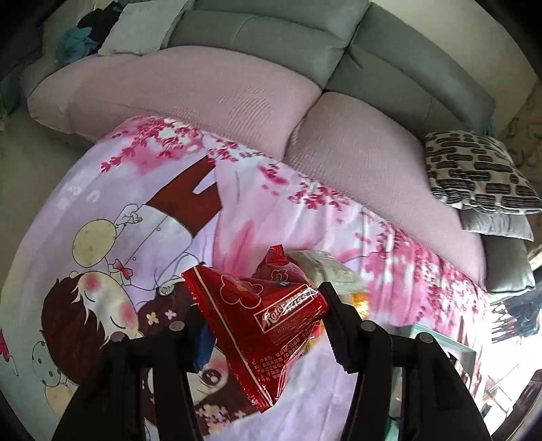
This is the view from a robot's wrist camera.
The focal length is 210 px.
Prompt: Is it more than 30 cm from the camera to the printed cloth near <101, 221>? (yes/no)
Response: no

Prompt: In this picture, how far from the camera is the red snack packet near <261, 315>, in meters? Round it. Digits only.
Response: 0.08

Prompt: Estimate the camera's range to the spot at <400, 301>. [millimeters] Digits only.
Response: 260

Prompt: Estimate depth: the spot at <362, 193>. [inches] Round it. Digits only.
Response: 14

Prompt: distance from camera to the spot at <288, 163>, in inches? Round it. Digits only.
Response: 15

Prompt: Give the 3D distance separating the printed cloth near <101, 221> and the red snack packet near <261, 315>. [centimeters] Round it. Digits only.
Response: 23

